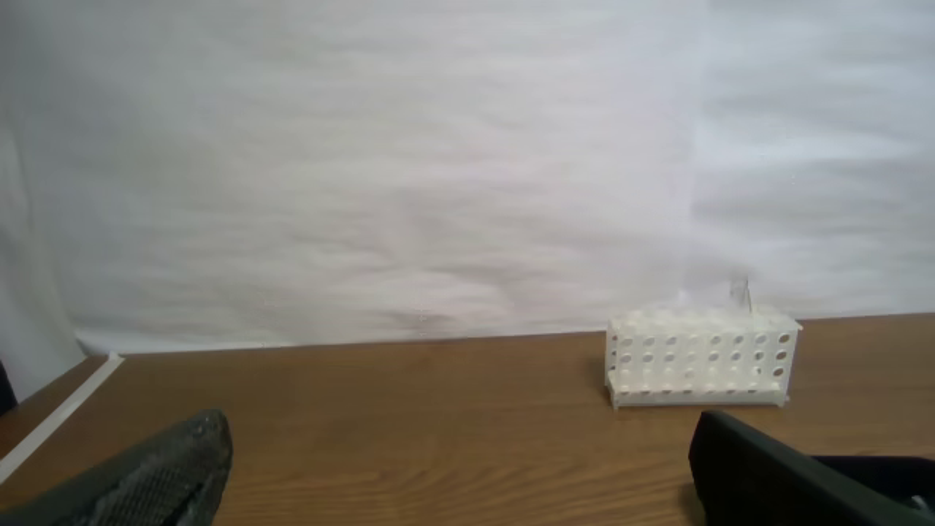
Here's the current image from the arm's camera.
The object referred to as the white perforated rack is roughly 18.5 cm long.
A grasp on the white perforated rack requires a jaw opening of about 9.7 cm.
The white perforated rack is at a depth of 48.5 cm.
